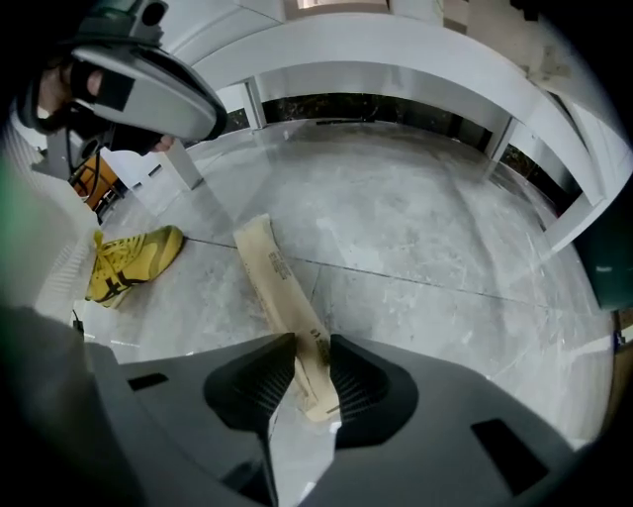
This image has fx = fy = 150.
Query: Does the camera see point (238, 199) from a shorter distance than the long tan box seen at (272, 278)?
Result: No
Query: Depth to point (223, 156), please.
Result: Close to 34.7 cm.
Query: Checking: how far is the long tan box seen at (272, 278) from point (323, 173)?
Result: 19.0 cm or so.
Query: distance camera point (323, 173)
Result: Somewhere near 22.7 cm.
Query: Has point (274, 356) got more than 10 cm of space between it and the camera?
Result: No
